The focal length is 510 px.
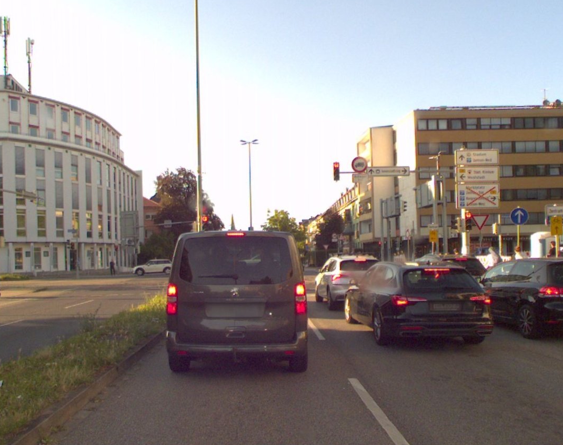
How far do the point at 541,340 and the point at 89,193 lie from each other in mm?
64364

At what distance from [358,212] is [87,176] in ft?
125

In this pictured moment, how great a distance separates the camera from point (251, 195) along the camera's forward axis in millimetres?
57139

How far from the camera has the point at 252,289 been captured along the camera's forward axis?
6.32 m

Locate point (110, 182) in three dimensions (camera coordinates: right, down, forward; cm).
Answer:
(-2449, -551, 7123)

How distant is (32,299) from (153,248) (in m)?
57.3

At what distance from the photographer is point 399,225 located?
224ft

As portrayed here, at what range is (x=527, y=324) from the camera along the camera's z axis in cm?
957

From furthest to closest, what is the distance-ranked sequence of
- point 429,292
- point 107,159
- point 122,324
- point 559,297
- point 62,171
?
point 107,159 > point 62,171 > point 122,324 > point 559,297 > point 429,292

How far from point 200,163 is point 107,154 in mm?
53565

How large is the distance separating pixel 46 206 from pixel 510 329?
59388mm

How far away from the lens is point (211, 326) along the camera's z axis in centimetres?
625

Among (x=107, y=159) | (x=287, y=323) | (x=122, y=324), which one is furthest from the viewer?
(x=107, y=159)

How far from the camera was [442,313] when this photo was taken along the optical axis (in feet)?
26.5

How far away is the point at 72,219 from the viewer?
62.7 metres

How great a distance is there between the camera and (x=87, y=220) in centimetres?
6694

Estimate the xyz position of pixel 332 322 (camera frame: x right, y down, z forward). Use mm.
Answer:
(1142, 2328, 11971)

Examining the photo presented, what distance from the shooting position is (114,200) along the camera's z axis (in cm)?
7210

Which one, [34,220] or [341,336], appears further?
[34,220]

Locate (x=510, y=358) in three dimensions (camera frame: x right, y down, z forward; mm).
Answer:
(3284, 1963, 7556)

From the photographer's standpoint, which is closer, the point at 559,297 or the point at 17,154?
the point at 559,297

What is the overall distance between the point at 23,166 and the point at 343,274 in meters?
54.9
